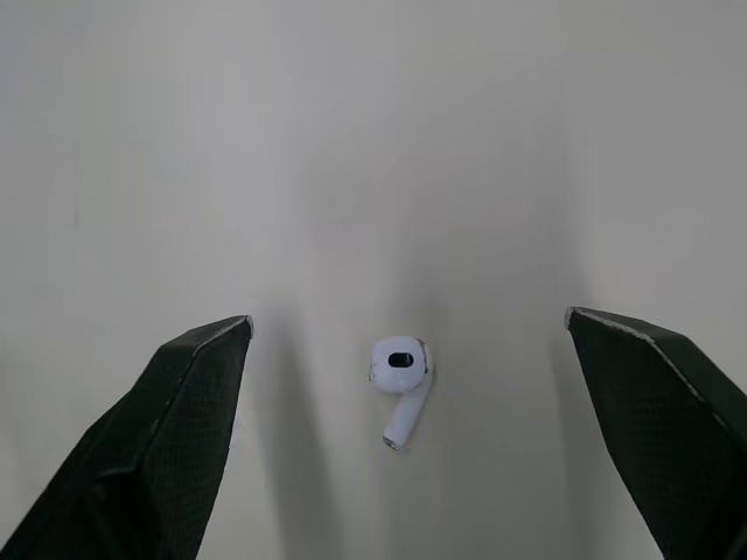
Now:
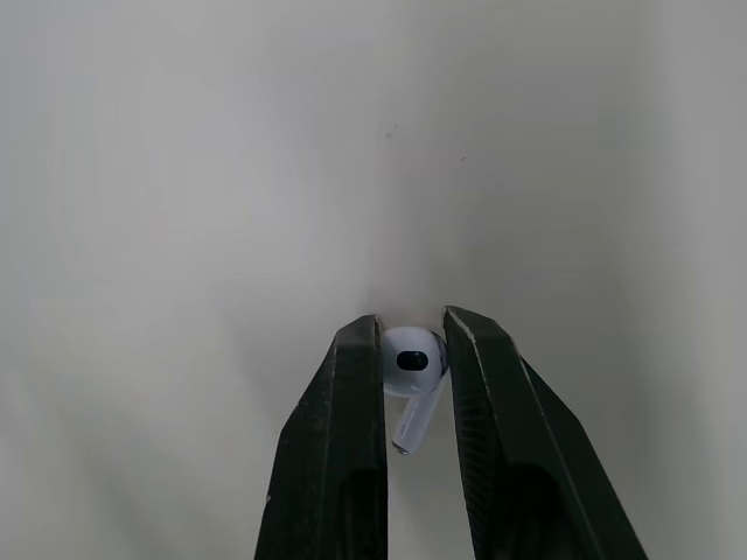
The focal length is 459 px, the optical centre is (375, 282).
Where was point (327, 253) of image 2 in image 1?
[362, 247]
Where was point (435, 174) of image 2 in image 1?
[472, 195]
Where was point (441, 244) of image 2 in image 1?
[466, 257]
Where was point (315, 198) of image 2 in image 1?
[364, 196]
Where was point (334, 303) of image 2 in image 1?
[358, 295]
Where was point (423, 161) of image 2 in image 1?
[464, 182]
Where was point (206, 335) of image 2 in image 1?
[225, 305]
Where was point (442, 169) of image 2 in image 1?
[479, 193]
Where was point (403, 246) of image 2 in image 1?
[432, 253]
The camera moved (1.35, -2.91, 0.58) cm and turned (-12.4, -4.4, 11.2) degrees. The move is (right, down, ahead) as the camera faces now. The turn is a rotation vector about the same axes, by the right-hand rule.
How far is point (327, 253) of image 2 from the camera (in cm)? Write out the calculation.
Match in image 1: (362, 247)
Lens distortion: small
Corrected for the turn = (362, 247) rotated by (12.4, 4.4, -11.2) degrees = (381, 144)
Disparity in y = 144 - 253 = -109 px
Pixels from centre = 144 - 282 = -138 px
Depth = (focal length · move down - pixels from centre · move ahead) / disparity = (459 · (-2.91) - (-138) · 0.58) / (-109) = (-1335.69 - (-80.04)) / (-109) = -1255.65 / (-109) = 11.5 cm
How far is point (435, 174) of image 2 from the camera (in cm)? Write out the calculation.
Match in image 1: (472, 195)
Lens distortion: small
Corrected for the turn = (472, 195) rotated by (12.4, 4.4, -11.2) degrees = (487, 61)
Disparity in y = 61 - 174 = -113 px
Pixels from centre = 61 - 282 = -221 px
Depth = (focal length · move down - pixels from centre · move ahead) / disparity = (459 · (-2.91) - (-221) · 0.58) / (-113) = (-1335.69 - (-128.18)) / (-113) = -1207.51 / (-113) = 10.7 cm
